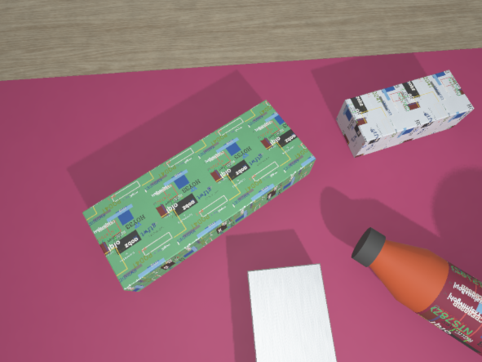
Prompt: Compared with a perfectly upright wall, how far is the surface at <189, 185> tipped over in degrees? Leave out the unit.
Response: 90

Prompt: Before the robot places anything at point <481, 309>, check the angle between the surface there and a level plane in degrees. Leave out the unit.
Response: 3

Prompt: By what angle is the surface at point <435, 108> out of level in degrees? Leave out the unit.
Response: 0

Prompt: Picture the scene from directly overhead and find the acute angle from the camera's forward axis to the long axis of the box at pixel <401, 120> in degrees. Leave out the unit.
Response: 76

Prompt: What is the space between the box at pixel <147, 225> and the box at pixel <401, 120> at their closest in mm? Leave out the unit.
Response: 48

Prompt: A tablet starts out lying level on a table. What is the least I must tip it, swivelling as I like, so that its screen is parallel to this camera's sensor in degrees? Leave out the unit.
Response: 19

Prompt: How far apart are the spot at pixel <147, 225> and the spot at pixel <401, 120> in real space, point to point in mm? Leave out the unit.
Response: 239

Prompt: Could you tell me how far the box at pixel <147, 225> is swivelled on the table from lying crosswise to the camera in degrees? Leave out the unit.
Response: 35

